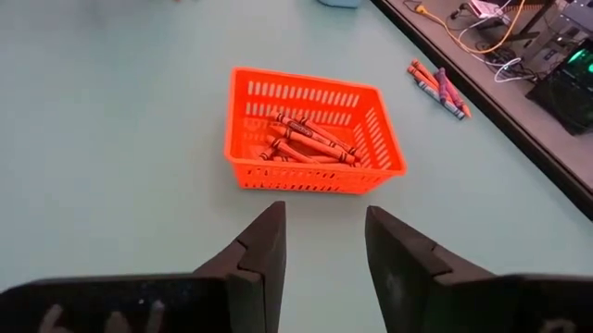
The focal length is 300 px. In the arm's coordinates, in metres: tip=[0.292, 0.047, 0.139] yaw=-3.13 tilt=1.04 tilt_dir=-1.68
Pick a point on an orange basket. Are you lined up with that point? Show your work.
Orange basket: pixel (343, 105)
Spot straight below the gripper: (275, 311)
Error right in the image ≈ 0.057 m
Error up in the image ≈ 0.197 m
Image right, in the arm's axes = (cos(yaw), sin(yaw)) = (cos(-3.13), sin(-3.13)) = (-1.000, -0.012)
Image up, in the arm's axes = (-sin(yaw), cos(yaw)) = (0.012, -1.000)
Move = error right × image right + error up × image up = 0.057 × (-1.000, -0.012) + 0.197 × (0.012, -1.000) = (-0.055, -0.198) m
Target = tip + move = (0.292, 0.047) + (-0.055, -0.198) = (0.237, -0.151) m
Length of the move = √((-0.055)² + (-0.198)²) = 0.205 m
Lined up (within 0.02 m)? 0.205 ≥ 0.02, so no
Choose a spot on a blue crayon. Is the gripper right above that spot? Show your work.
Blue crayon: pixel (429, 91)
Spot straight below the gripper: (275, 311)
Error right in the image ≈ 0.202 m
Error up in the image ≈ 0.297 m
Image right, in the arm's axes = (cos(yaw), sin(yaw)) = (cos(-3.13), sin(-3.13)) = (-1.000, -0.012)
Image up, in the arm's axes = (-sin(yaw), cos(yaw)) = (0.012, -1.000)
Move = error right × image right + error up × image up = 0.202 × (-1.000, -0.012) + 0.297 × (0.012, -1.000) = (-0.198, -0.299) m
Target = tip + move = (0.292, 0.047) + (-0.198, -0.299) = (0.094, -0.252) m
Length of the move = √((-0.198)² + (-0.299)²) = 0.359 m
Lined up (within 0.02 m)? 0.359 ≥ 0.02, so no
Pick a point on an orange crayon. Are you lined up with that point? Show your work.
Orange crayon: pixel (279, 144)
Spot straight below the gripper: (275, 311)
Error right in the image ≈ -0.007 m
Error up in the image ≈ 0.140 m
Image right, in the arm's axes = (cos(yaw), sin(yaw)) = (cos(-3.13), sin(-3.13)) = (-1.000, -0.012)
Image up, in the arm's axes = (-sin(yaw), cos(yaw)) = (0.012, -1.000)
Move = error right × image right + error up × image up = -0.007 × (-1.000, -0.012) + 0.140 × (0.012, -1.000) = (0.009, -0.140) m
Target = tip + move = (0.292, 0.047) + (0.009, -0.140) = (0.301, -0.093) m
Length of the move = √(0.009² + (-0.140)²) = 0.140 m
Lined up (within 0.02 m)? 0.140 ≥ 0.02, so no
